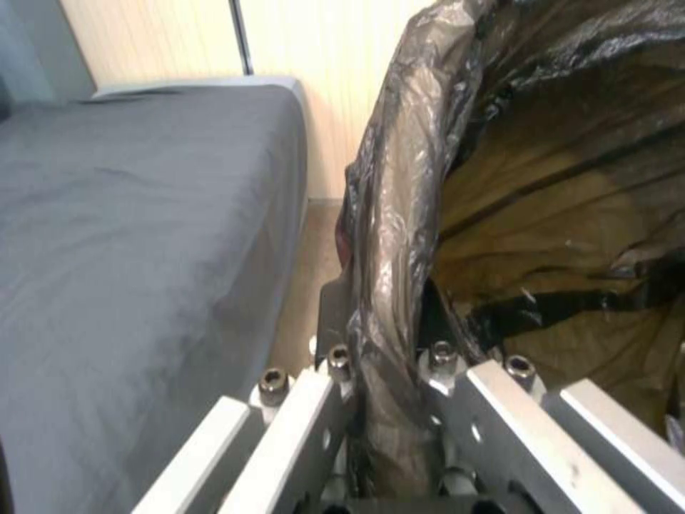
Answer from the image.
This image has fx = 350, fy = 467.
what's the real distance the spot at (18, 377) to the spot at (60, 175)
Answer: 14.3 inches
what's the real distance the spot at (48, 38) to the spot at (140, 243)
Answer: 26.6 inches
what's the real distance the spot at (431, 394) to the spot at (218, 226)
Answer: 15.8 inches
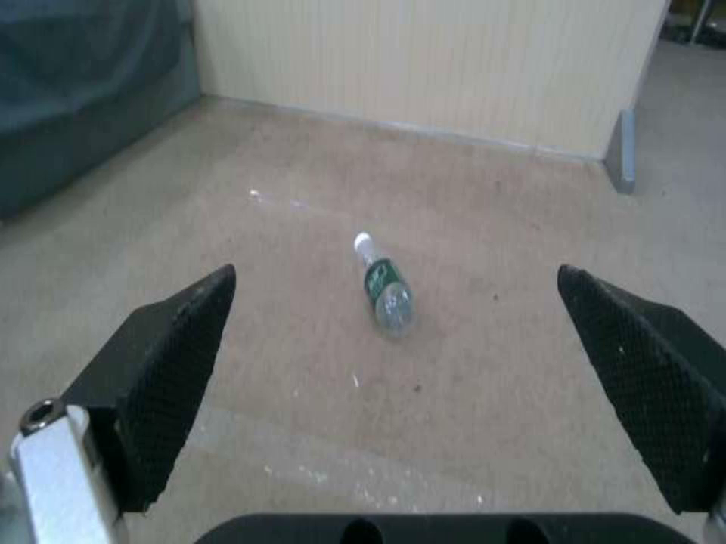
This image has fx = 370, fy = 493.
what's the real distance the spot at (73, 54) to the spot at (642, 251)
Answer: 47.3 inches
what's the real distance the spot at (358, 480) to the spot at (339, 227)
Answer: 16.9 inches
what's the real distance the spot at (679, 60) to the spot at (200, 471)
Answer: 106.7 inches
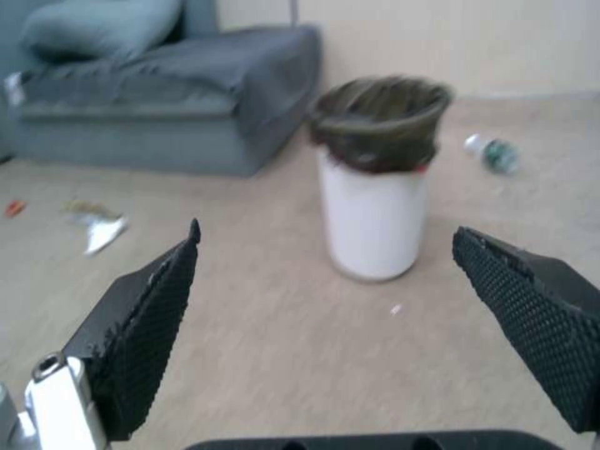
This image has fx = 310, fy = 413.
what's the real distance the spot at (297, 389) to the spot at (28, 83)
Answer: 62.9 inches
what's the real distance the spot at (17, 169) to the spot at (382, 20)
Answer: 72.4 inches
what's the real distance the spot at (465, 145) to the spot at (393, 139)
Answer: 27.7 inches
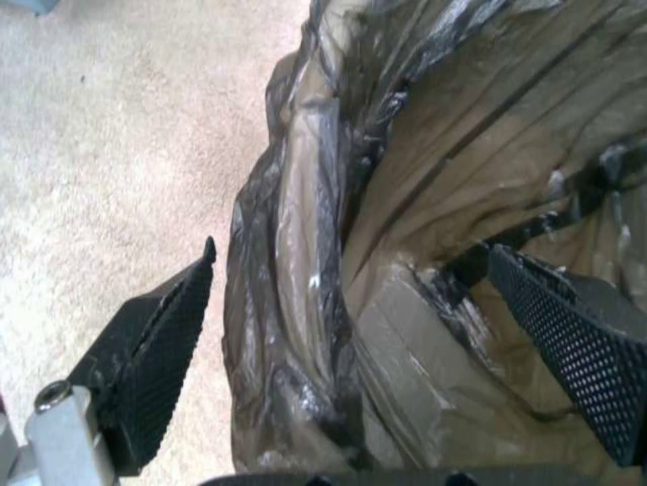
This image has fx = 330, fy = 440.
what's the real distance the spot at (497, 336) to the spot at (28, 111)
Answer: 20.9 inches
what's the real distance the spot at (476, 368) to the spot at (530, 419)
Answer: 2.2 inches
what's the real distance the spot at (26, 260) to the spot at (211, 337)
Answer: 7.2 inches
